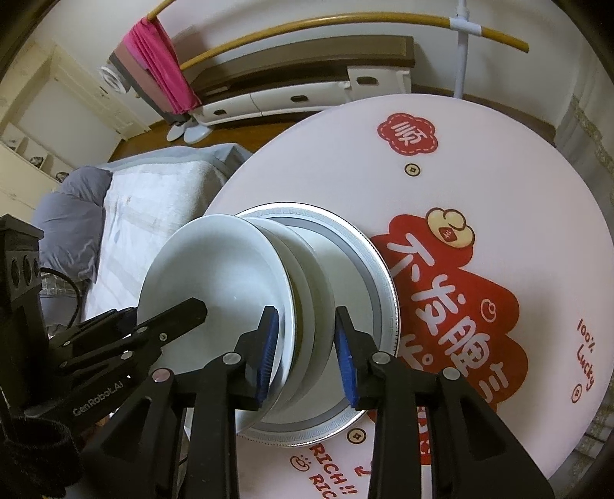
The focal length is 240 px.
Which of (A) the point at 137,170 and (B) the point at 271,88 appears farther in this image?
(B) the point at 271,88

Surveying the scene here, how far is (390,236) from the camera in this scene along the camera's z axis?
19.9 cm

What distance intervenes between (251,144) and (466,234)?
4.782ft

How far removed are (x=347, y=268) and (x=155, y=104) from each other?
6.410 feet

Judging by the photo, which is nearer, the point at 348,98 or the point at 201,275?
the point at 201,275

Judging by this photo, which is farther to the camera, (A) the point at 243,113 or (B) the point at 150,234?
(A) the point at 243,113

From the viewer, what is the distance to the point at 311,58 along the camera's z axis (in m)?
0.836

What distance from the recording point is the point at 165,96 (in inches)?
45.98

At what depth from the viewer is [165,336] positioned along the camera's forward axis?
12.8 centimetres

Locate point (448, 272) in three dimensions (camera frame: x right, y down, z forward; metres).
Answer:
(0.123, 0.017, 0.172)

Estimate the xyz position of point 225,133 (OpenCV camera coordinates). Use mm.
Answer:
(-558, -874, 1506)

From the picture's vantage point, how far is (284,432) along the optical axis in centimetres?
14.4

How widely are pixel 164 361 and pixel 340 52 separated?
123.0cm

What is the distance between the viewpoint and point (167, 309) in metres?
0.147

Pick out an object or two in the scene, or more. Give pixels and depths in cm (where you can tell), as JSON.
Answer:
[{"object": "white cover", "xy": [154, 200], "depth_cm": 68.0}, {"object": "pink cloth", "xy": [161, 73], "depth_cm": 95.0}, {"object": "large grey-rimmed plate", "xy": [368, 276], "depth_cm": 16.0}, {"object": "round pink table", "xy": [499, 161]}]

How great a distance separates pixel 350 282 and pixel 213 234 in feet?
0.336

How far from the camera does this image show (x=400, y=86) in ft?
2.605

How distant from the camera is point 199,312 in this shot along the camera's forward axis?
0.154m
